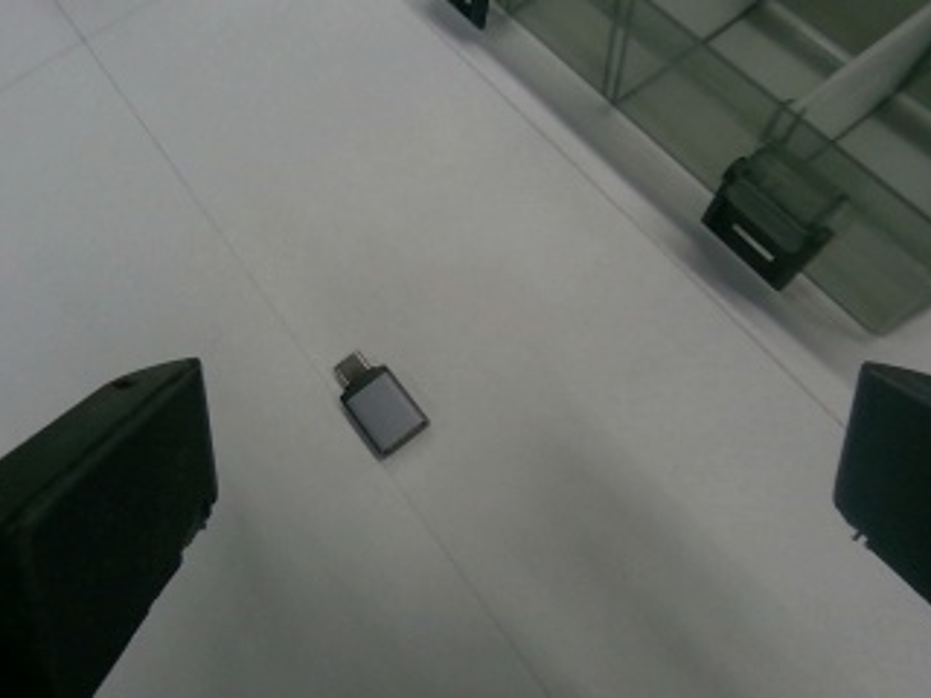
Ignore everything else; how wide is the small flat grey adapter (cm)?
1.4cm
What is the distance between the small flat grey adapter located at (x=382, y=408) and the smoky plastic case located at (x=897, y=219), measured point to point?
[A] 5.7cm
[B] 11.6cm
[B]
